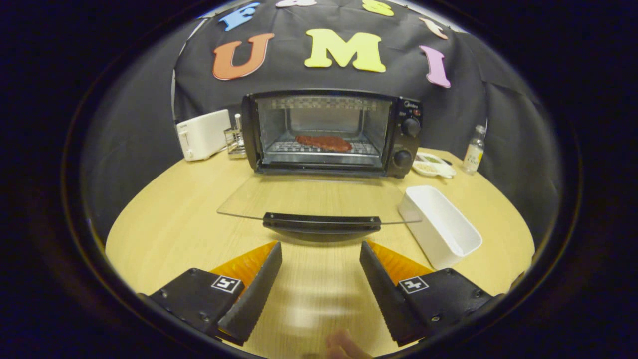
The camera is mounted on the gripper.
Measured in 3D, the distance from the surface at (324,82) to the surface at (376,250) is 26.7 inches.
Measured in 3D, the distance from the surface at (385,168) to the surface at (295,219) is 8.9 inches.
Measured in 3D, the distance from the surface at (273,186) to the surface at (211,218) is 5.5 inches.
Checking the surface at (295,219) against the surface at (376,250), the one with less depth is the surface at (376,250).
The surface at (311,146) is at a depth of 13.9 inches.
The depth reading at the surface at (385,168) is 12.3 inches.
